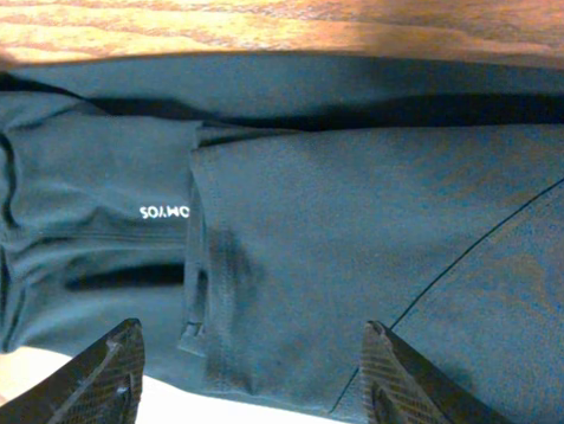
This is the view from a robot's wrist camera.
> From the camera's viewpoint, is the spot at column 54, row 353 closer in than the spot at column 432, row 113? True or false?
false
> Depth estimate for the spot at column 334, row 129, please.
roughly 197 mm
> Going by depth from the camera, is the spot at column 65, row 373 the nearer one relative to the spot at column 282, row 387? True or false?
true
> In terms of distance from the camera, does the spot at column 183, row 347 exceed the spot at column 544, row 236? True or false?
true
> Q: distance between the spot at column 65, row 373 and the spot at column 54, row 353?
roughly 250 mm
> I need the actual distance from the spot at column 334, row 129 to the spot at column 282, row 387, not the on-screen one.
roughly 148 mm
